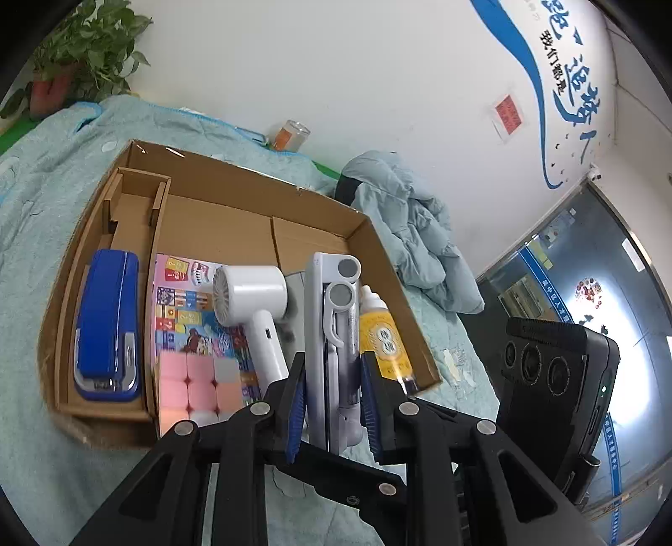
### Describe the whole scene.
A black robotic gripper is holding a grey and white object above an open cardboard box on a table covered with a pale blue-green cloth. The box holds a blue stapler, a pink puzzle cube, a colourful printed pack, a white hairdryer-shaped item and a yellow-labelled bottle. Behind it are a potted plant, a bundled pale blue jacket, a white wall with blue lettering and a glass door.

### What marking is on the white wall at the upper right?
Blue and black Chinese characters beside a blue swoosh

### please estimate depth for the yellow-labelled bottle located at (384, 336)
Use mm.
About 300 mm.

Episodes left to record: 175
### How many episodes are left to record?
175 episodes

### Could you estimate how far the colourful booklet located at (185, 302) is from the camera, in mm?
About 221 mm.

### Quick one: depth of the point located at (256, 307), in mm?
About 223 mm.

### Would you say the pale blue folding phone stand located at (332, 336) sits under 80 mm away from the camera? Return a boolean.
False

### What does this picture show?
It shows a black gripper over a cardboard box of small household items on a cloth-covered table, with a white wall and a glass door behind.

